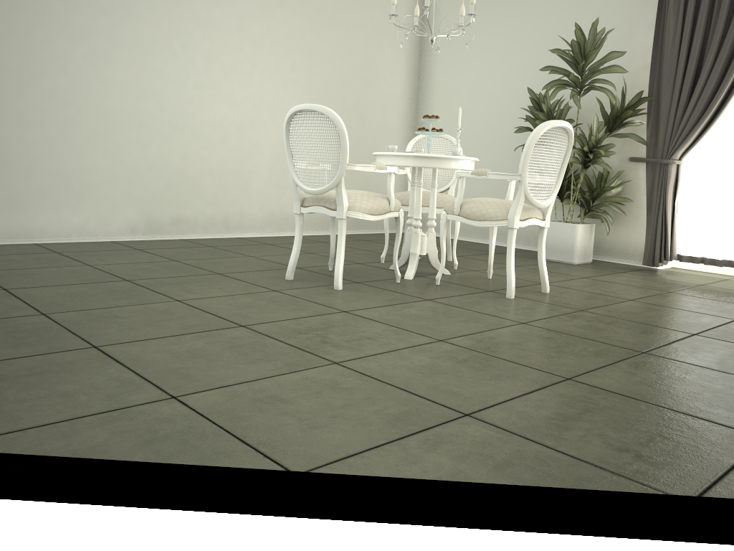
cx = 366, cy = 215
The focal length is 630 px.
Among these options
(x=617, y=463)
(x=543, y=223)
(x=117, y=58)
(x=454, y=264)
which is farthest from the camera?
(x=117, y=58)

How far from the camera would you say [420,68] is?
25.0ft

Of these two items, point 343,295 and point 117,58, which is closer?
point 343,295

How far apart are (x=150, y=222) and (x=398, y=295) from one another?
9.26 ft

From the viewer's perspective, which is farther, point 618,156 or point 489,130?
point 489,130

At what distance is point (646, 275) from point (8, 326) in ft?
14.8

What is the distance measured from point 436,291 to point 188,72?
10.5 ft

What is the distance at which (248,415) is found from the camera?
1.73 m

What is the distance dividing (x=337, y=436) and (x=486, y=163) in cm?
558

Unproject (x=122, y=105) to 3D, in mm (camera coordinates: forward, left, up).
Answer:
(5229, 2022, 912)

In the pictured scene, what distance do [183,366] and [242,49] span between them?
439cm

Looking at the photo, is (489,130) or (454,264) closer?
(454,264)

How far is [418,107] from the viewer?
25.1 ft

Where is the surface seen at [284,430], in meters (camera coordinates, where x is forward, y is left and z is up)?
(1.65, 0.22, -0.56)

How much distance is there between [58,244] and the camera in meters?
4.87

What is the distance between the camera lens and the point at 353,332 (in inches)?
107

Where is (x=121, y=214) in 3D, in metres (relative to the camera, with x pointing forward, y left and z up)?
(5.31, 2.06, 0.01)

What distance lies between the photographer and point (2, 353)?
84.5 inches

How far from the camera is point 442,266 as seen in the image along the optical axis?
4018 mm

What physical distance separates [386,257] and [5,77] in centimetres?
318

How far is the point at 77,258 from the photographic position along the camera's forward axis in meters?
4.24

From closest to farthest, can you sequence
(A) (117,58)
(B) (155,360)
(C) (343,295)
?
(B) (155,360)
(C) (343,295)
(A) (117,58)

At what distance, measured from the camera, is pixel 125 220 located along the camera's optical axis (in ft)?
17.5
